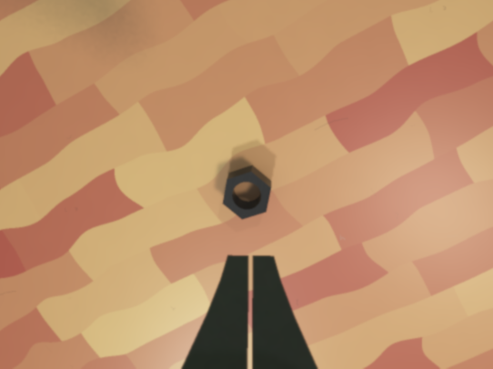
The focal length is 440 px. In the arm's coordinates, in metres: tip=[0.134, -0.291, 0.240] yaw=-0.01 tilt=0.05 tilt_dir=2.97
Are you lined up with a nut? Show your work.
Nut: pixel (240, 204)
Spot straight below the gripper: (263, 144)
Error right in the picture ≈ -0.013 m
Error up in the picture ≈ -0.034 m
Picture right, in the arm's axes = (cos(yaw), sin(yaw)) = (cos(-0.01), sin(-0.01)) = (1.000, -0.010)
Picture up, in the arm's axes = (-sin(yaw), cos(yaw)) = (0.010, 1.000)
Move = error right · picture right + error up · picture up = -0.013 · (1.000, -0.010) + (-0.034) · (0.010, 1.000) = (-0.013, -0.034) m
Goal = tip + move = (0.134, -0.291) + (-0.013, -0.034) = (0.121, -0.325) m
Length of the move = √((-0.013)² + (-0.034)²) = 0.036 m
Lined up (within 0.02 m)? 0.036 ≥ 0.02, so no
